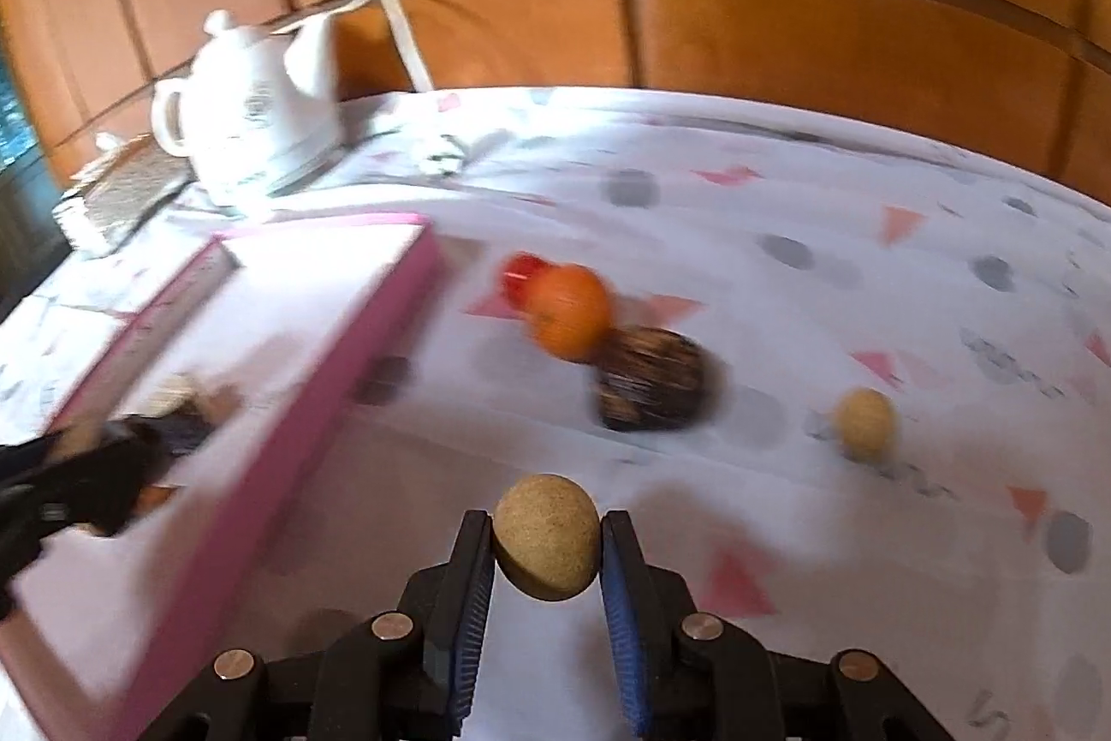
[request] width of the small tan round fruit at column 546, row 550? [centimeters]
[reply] 2.3 cm
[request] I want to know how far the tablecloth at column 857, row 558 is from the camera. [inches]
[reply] 5.9 in
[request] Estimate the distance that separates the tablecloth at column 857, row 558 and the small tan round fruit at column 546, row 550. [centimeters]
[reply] 11.6 cm
